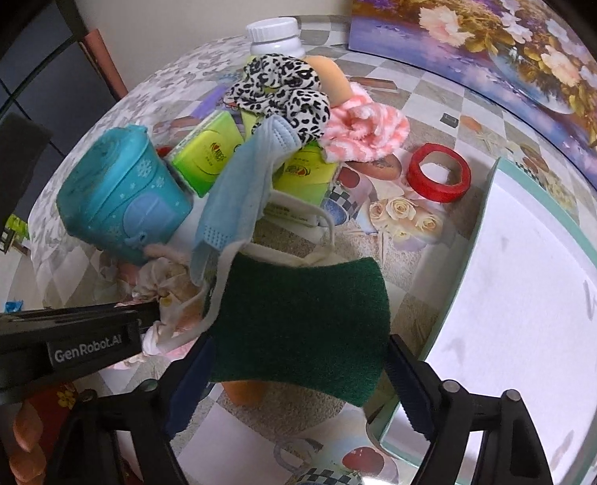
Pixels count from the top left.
Query: Estimate the true distance between the green sponge at x=305, y=327 and the spot at pixel x=451, y=205. Answer in inches. Roughly is fine. Just the number.
Result: 6
Query: Farther one, the spot at pixel x=437, y=314 or the green sponge at x=305, y=327?
Result: spot at pixel x=437, y=314
Query: How far away does the blue mask at x=242, y=188 sit from the point where this was shot in inches? Roughly is fine. Just the number.
Result: 5
Query: In this picture, how far from the camera is the spot at pixel x=235, y=288 in inches? Roughly is fine. Just the number.
Result: 4
Query: What's the as-the-crow-flies distance from the spot at pixel x=455, y=290 to the spot at pixel x=437, y=314 in inches? Roughly is fine. Just the number.
Result: 1
